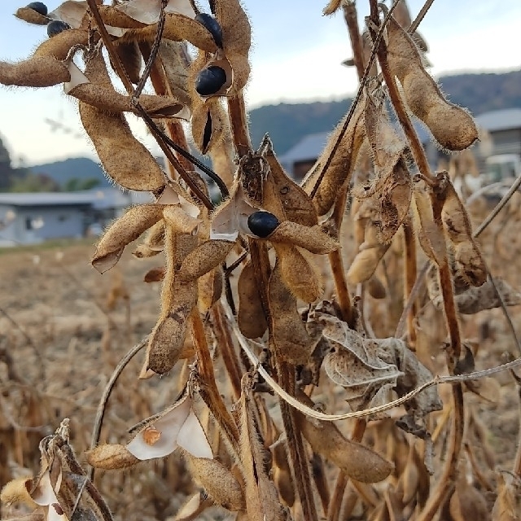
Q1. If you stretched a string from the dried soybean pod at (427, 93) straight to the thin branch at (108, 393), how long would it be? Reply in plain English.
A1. Straight line: 18.3 cm.

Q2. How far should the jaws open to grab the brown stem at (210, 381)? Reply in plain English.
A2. I'd say 0.6 cm.

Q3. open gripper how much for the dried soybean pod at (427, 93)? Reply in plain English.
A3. 1.2 cm wide.

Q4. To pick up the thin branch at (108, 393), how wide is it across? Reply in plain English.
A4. Around 0.3 cm across.

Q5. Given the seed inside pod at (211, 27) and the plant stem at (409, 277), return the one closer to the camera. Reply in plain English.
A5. The seed inside pod is closer.

